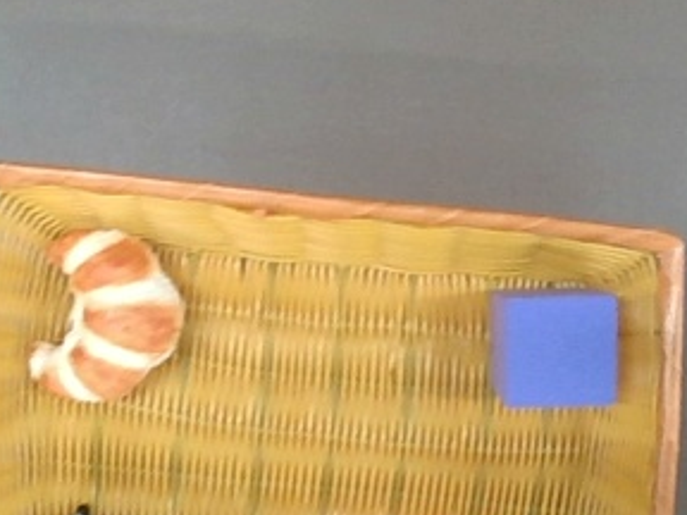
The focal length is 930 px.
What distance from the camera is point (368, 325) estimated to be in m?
0.559

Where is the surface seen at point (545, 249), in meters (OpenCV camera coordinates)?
(0.114, -0.005, 0.514)

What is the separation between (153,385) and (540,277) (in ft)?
0.787

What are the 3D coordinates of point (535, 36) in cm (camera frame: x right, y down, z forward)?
(11.7, -13.4, 55.9)

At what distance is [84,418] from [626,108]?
378mm

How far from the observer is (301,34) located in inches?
22.14

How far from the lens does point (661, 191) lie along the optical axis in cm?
55.8

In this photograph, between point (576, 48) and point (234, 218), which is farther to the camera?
point (576, 48)

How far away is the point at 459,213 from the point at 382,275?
79 millimetres

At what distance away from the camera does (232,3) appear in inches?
22.17

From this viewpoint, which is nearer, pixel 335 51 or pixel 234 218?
pixel 234 218

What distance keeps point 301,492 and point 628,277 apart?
23.3 cm

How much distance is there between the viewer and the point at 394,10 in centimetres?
56.1

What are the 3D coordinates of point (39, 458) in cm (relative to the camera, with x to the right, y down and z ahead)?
(-18.1, 12.1, 55.9)

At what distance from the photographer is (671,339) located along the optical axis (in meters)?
0.492

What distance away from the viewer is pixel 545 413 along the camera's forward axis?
55.4cm

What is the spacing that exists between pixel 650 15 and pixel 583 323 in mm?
203

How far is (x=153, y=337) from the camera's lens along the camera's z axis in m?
0.516

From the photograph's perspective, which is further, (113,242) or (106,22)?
(106,22)

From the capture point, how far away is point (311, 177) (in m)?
0.564

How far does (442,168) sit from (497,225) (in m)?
0.078
